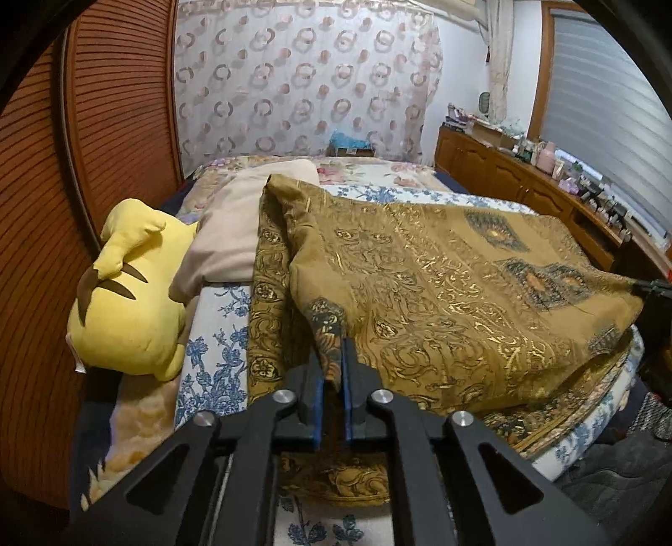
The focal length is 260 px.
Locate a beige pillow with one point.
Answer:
(234, 234)

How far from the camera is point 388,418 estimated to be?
0.224 feet

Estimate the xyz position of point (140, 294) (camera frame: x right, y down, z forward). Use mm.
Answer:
(-324, 28, 344)

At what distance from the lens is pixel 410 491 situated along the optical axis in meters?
0.040

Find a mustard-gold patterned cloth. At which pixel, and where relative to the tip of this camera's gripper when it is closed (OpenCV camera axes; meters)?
(453, 294), offset (0.117, -0.019, 0.100)

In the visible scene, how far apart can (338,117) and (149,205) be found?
64.92 inches

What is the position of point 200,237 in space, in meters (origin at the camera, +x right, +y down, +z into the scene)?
(-0.140, -0.043, 0.246)

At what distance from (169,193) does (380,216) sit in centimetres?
103.0

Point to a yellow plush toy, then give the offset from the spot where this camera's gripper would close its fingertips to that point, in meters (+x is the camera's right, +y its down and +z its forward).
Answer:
[126,294], offset (-0.334, -0.008, 0.187)

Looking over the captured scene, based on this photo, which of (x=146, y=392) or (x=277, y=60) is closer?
(x=146, y=392)

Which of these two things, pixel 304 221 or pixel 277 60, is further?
pixel 277 60

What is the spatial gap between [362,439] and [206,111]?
2.217 metres

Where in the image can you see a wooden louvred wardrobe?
(105, 125)

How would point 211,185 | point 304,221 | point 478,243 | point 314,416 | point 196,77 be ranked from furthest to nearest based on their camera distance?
1. point 196,77
2. point 211,185
3. point 478,243
4. point 304,221
5. point 314,416

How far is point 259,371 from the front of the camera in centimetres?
16.1

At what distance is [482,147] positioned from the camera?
153.0cm

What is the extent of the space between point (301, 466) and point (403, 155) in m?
2.410

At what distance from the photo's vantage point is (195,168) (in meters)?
1.804

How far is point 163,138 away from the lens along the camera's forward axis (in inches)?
31.63

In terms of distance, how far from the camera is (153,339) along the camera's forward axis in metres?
0.335

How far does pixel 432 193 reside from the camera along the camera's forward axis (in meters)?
0.454
